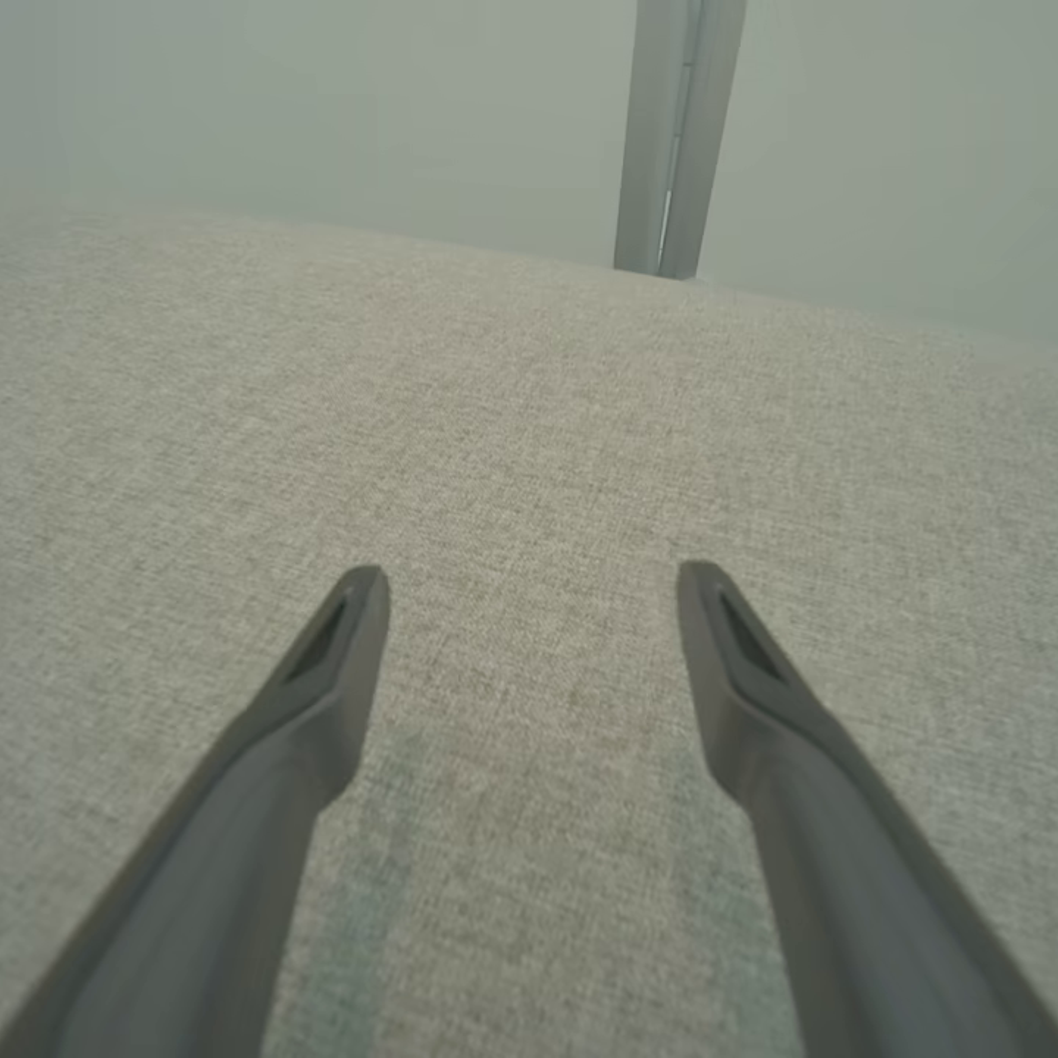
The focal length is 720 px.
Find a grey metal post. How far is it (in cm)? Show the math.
Position in the image: (666, 132)
Edges: (626, 131), (722, 140)
Span in the image = √((722 − 626)² + (140 − 131)²) = 96 px
Physical span ≈ 6.6 cm
Distance = focal length × physical span / span in the image = 720 × 6.6 / 96 = 49.5 cm
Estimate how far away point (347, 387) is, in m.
0.210
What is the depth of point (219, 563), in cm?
15.6
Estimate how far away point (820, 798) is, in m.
0.071
